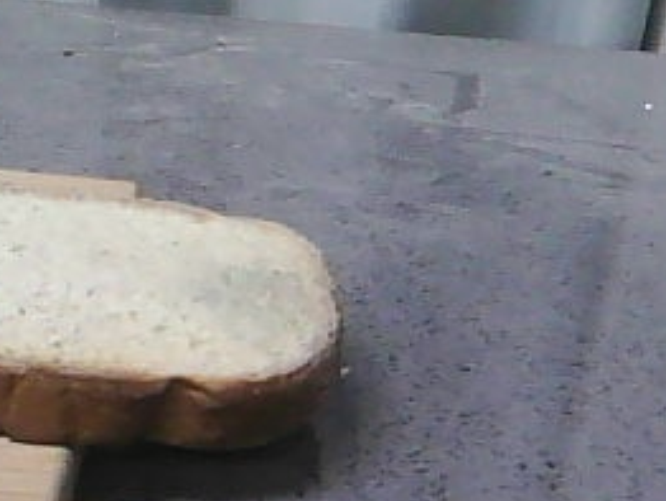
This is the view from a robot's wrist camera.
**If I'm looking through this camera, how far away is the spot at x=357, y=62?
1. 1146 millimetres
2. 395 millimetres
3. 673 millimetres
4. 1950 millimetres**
3

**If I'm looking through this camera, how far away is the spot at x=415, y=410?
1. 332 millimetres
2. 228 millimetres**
1

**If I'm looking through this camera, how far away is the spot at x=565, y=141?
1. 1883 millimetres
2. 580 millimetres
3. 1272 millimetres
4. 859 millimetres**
2

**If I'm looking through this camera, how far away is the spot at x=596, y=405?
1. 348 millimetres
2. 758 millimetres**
1

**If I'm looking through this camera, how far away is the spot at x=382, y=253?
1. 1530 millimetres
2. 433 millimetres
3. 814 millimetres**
2

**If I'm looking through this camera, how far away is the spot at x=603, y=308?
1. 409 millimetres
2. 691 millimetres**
1

